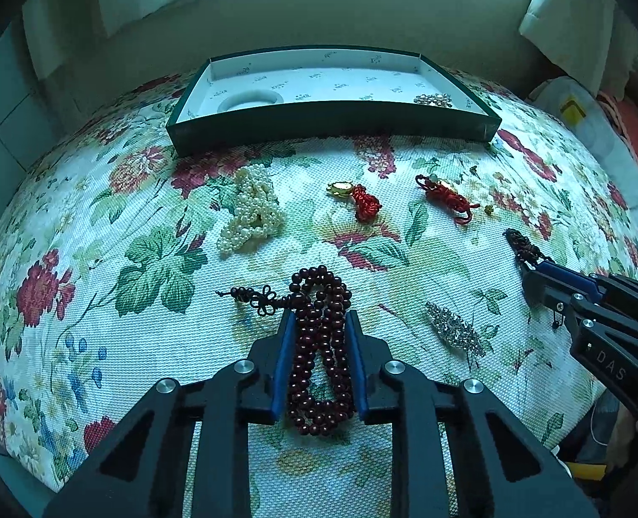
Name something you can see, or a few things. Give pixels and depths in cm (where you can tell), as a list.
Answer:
- small glittering brooch (432, 100): 24.2 cm
- dark red bead bracelet (319, 345)
- green tray (334, 121): 19.5 cm
- flowered tabletop (111, 320): 12.2 cm
- rhinestone clip (454, 328): 12.1 cm
- white bangle (250, 101)

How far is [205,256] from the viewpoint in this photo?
0.147 metres

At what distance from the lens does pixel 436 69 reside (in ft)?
0.900

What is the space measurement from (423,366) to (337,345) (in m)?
0.047

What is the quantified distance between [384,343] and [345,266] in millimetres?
61

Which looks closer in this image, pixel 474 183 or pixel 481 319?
pixel 481 319

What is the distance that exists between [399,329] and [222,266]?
0.345 ft

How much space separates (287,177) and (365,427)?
167mm

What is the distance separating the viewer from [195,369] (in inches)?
4.51

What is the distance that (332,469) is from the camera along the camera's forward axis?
0.093 meters

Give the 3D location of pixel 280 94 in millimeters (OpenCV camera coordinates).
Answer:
(-44, -187, 250)

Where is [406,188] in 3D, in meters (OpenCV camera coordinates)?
(0.065, -0.052, 0.180)

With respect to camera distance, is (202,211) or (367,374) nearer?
(367,374)

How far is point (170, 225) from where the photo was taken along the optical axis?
15.8 centimetres

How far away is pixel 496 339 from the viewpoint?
0.124m

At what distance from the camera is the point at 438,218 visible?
168 millimetres

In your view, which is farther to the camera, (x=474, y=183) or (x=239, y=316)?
(x=474, y=183)

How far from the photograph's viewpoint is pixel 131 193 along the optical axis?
175 mm
